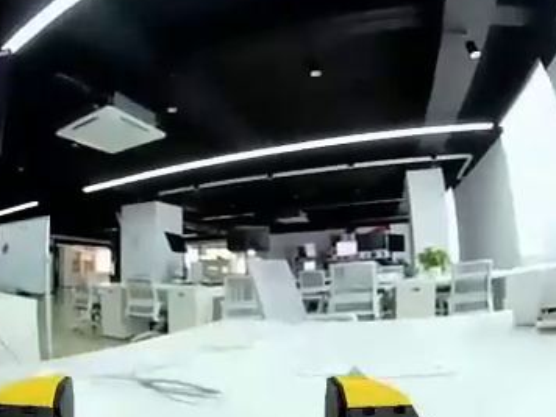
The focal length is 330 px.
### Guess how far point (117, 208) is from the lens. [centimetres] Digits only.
484.1

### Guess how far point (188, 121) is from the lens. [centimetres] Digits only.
370.3

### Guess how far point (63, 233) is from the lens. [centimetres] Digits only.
426.6

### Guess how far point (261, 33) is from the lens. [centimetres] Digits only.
249.0

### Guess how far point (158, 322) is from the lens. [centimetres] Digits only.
364.0

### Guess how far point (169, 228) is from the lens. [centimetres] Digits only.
487.9

